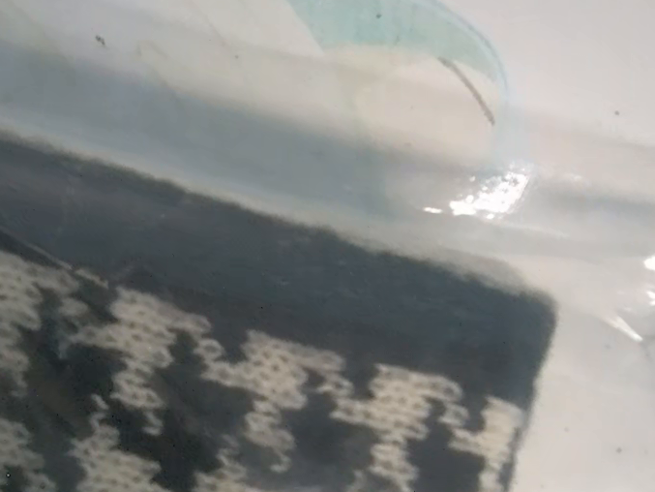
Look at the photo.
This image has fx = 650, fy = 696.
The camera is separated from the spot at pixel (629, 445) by 0.170 m.
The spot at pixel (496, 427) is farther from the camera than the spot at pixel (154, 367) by 0.024 m.
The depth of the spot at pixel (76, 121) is 0.124 m.
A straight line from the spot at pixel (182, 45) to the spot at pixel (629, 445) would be 0.132 m long.
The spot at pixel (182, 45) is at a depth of 0.137 m.
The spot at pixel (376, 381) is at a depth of 0.104 m.
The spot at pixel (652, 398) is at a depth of 0.176 m.
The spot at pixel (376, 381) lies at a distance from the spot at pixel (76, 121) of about 0.073 m.
